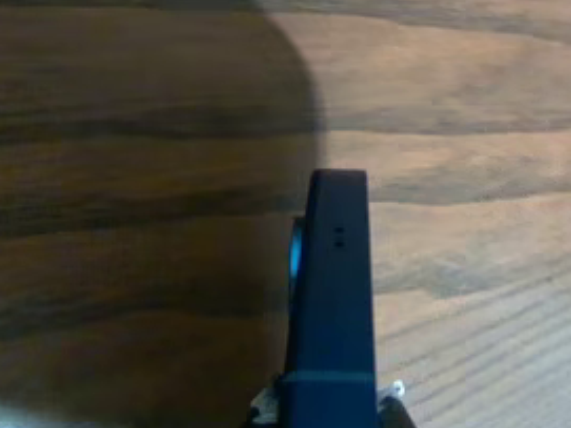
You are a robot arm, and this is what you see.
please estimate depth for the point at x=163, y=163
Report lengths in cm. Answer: 9.1
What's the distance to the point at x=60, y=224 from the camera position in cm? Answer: 8.6
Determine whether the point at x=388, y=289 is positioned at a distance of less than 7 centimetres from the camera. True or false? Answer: False
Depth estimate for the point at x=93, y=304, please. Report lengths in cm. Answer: 9.3
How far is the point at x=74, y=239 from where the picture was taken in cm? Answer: 8.8
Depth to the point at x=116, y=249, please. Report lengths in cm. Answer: 9.2
